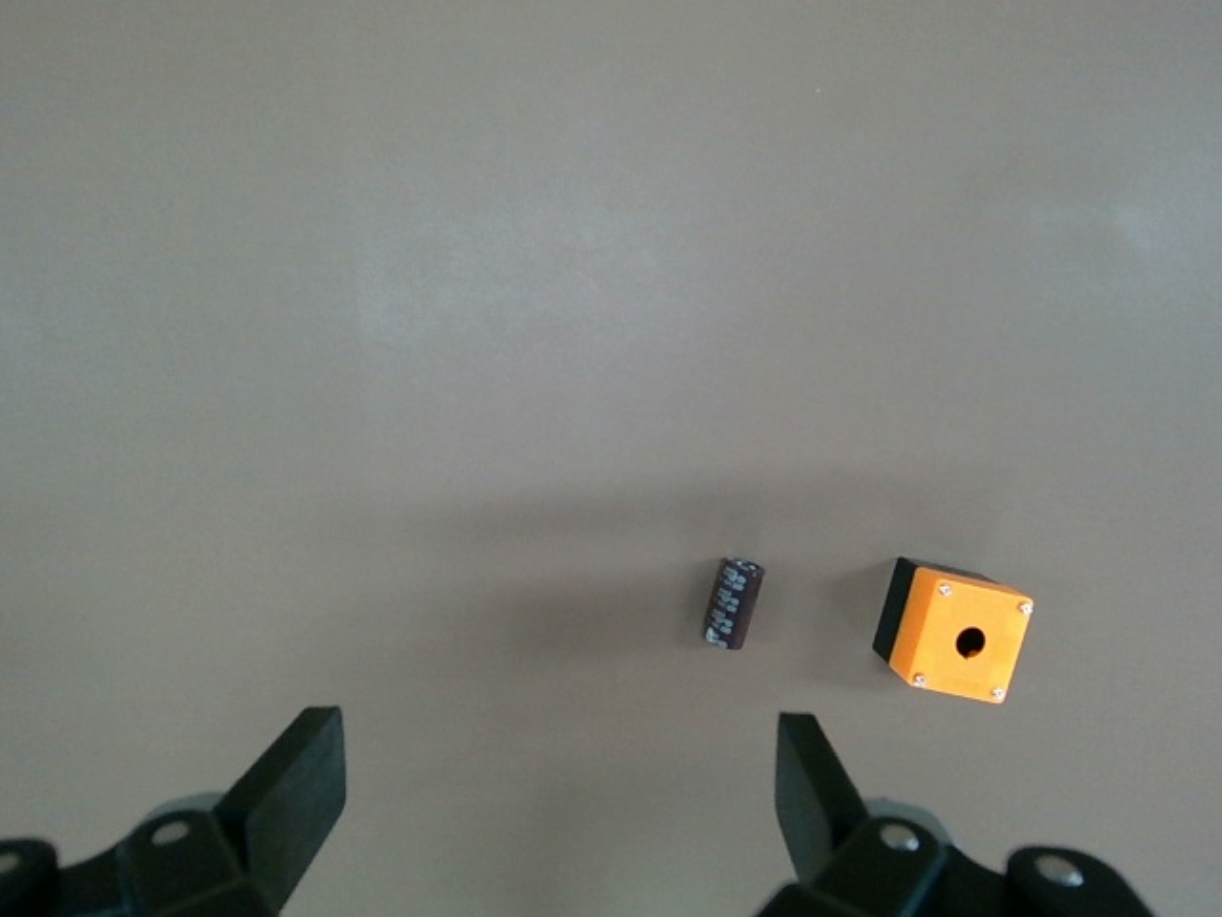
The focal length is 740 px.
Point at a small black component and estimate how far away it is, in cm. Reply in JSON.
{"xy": [734, 598], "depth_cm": 52.5}
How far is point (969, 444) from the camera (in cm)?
54.9
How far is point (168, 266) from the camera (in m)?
0.503
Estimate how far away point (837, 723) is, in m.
0.572
